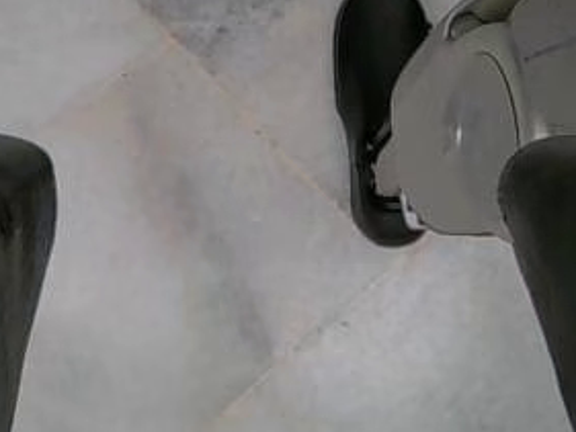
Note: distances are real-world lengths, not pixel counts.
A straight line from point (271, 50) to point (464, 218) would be 0.33 m long.
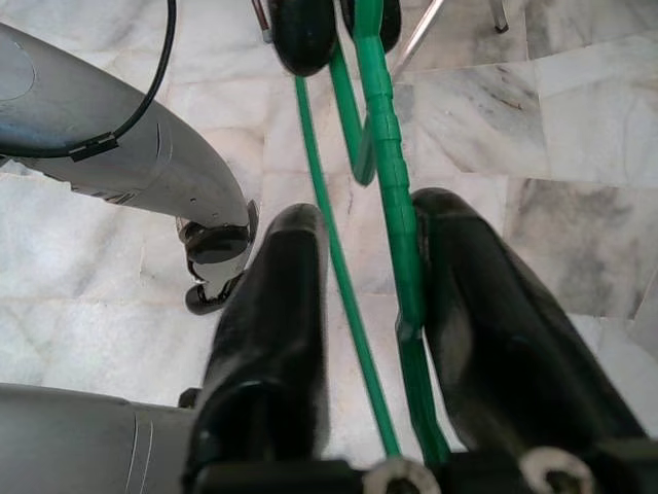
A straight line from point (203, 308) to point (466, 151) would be 0.68 m long.
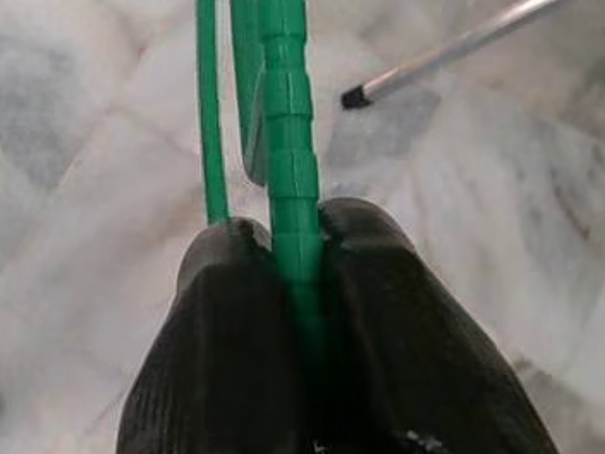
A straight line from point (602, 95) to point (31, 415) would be 0.87 m long.
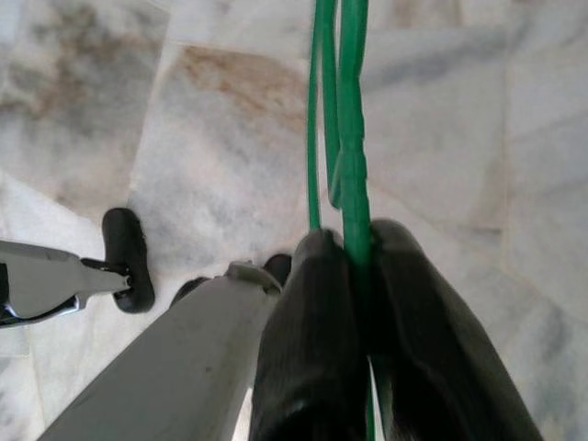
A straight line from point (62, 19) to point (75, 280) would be 0.54 m long.
